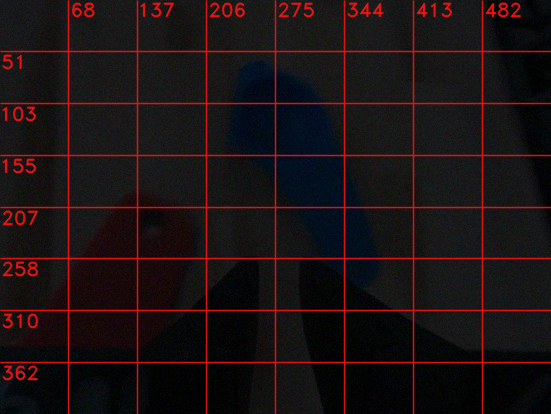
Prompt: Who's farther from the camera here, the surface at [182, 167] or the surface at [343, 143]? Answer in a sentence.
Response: Of the pair the surface at [182, 167] and the surface at [343, 143], the one farther out is the surface at [343, 143].

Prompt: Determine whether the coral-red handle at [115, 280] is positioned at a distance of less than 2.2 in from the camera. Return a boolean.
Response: false

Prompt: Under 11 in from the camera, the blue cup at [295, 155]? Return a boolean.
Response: true

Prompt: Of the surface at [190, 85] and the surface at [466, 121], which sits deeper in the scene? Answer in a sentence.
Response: Between the surface at [190, 85] and the surface at [466, 121], the greater distance from the camera belongs to the surface at [466, 121].

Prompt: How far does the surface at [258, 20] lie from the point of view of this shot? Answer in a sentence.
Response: The estimated depth of the surface at [258, 20] from the camera is 9.4 in.

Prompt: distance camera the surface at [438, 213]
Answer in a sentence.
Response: The distance from the camera to the surface at [438, 213] is 9.7 in.

